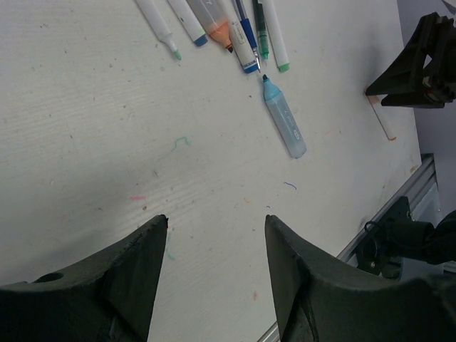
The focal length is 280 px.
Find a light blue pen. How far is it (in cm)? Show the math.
Position in the image: (274, 99)
Opposite edges: (263, 75), (300, 156)
Apparent size = sqrt((300 - 263)^2 + (156 - 75)^2) = 89 px
Actual size: about 10.2 cm
Distance from the camera = focal length * actual size / apparent size = 280 * 10.2 / 89 = 32.1 cm
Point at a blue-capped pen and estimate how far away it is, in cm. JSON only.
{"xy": [241, 11], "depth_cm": 27.9}
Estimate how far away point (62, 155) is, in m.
0.185
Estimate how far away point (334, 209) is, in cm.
39.4
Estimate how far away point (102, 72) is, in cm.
20.2
